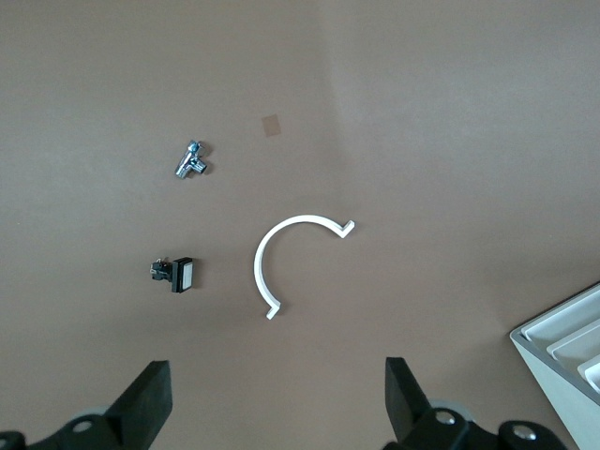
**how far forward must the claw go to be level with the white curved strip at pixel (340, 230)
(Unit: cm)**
About 38.4 cm, forward only.

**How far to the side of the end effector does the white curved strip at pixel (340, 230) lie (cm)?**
It comes to 6.6 cm right.

